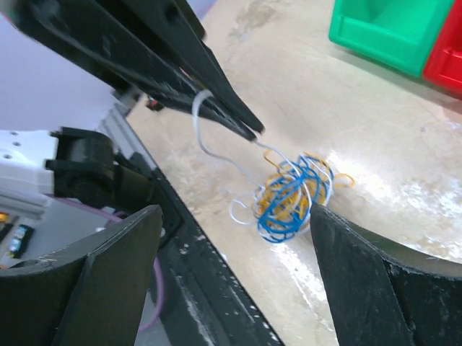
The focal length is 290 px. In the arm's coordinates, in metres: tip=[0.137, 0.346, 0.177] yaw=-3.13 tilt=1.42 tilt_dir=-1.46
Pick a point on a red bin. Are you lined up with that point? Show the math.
Red bin: pixel (443, 68)
Going straight down, the gripper lands at: (332, 266)
Gap right in the picture ≈ 0.133 m
Gap up in the picture ≈ 0.137 m
Picture right, in the arm's axes = (cos(yaw), sin(yaw)) = (cos(-3.13), sin(-3.13)) = (-1.000, -0.012)
Picture up, in the arm's axes = (-sin(yaw), cos(yaw)) = (0.012, -1.000)
Move = gap right × picture right + gap up × picture up = 0.133 × (-1.000, -0.012) + 0.137 × (0.012, -1.000) = (-0.131, -0.139) m
Target = tip + move = (0.137, 0.346) + (-0.131, -0.139) = (0.006, 0.207) m
Length of the move = √((-0.131)² + (-0.139)²) = 0.191 m
Lined up (within 0.02 m)? 0.191 ≥ 0.02, so no
